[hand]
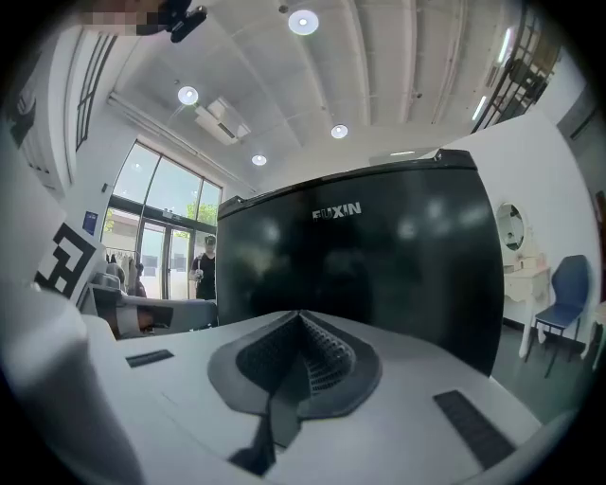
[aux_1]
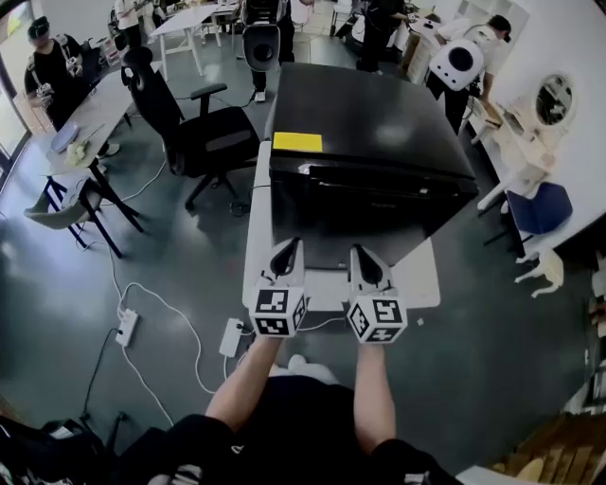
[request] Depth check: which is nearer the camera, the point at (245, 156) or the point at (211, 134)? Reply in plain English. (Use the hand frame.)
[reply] Looking at the point at (245, 156) and the point at (211, 134), the camera sits closer to the point at (211, 134).
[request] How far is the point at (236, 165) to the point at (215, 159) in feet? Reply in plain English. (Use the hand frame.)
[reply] The 3D distance between the point at (236, 165) and the point at (215, 159) comes to 3.1 feet.
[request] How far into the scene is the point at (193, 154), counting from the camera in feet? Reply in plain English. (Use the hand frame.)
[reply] The camera is separated from the point at (193, 154) by 11.3 feet.
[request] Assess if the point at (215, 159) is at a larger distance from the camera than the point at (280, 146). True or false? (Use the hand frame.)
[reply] False.
